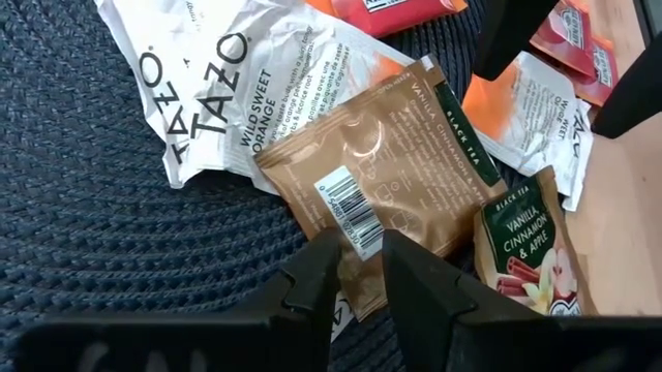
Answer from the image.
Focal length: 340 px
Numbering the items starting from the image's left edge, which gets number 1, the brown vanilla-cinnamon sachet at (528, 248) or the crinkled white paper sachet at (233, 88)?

the crinkled white paper sachet

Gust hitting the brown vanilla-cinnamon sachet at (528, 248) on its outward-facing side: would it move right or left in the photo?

left

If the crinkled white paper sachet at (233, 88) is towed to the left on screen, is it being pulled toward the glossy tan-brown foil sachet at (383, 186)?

no

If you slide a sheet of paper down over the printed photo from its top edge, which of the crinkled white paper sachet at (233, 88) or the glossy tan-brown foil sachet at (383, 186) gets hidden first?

the crinkled white paper sachet

